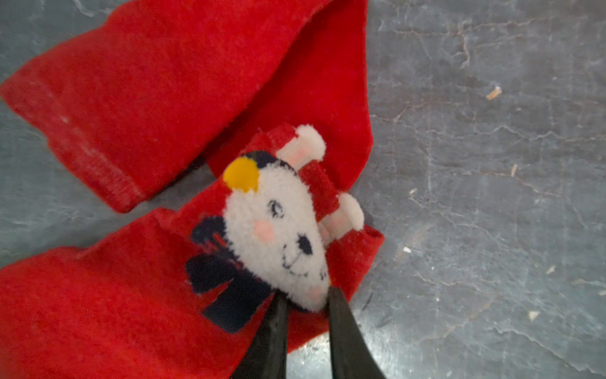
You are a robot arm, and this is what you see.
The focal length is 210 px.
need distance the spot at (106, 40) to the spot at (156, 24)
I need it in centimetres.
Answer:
2.1 cm.
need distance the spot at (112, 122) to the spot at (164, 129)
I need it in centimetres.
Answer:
1.9 cm.
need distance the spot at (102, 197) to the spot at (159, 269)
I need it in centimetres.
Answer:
3.6 cm.
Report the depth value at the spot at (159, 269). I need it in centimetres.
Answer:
8.9 cm.
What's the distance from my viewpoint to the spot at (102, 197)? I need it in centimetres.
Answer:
8.7 cm.
